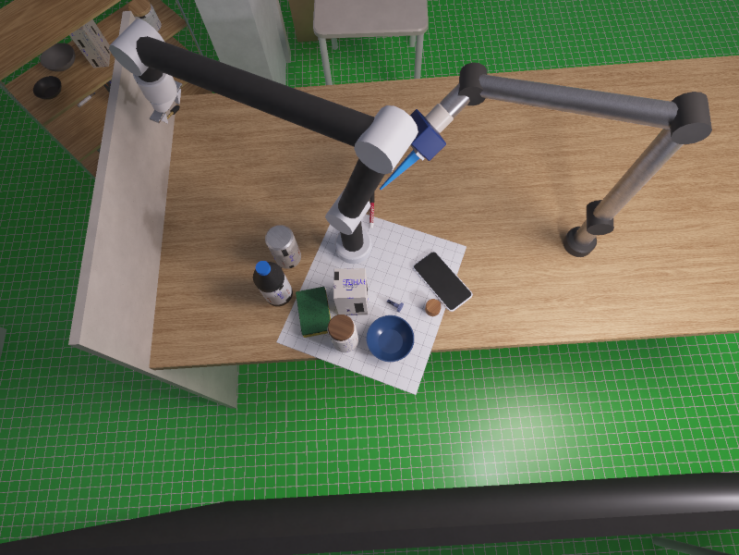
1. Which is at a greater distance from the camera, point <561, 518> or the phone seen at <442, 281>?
The more distant is the phone seen at <442, 281>.
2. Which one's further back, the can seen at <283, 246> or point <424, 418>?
That would be point <424, 418>.
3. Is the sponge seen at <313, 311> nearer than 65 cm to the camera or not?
No.
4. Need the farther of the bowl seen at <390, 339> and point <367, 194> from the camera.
The bowl seen at <390, 339> sits farther back.
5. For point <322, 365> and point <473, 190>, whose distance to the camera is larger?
Probably point <322, 365>.
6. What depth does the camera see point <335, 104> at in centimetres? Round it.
Around 80 cm.
